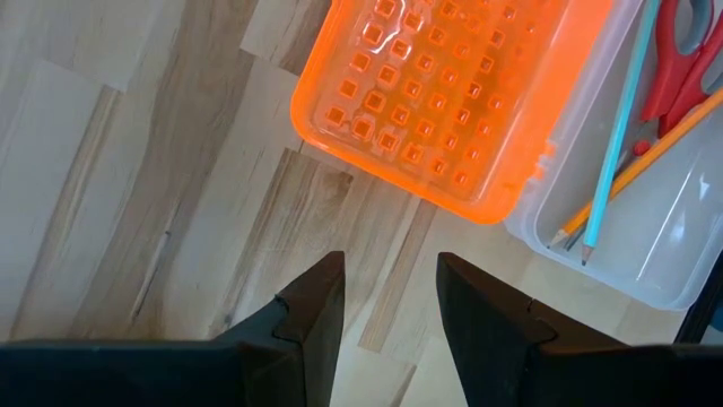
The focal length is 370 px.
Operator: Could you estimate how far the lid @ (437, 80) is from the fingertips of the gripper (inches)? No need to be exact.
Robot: 6 inches
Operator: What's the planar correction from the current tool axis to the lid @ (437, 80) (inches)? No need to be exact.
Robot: right 1 inch, up 2 inches
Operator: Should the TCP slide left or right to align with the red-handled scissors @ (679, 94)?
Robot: right
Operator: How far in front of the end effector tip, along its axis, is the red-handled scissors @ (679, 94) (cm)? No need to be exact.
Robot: 15 centimeters
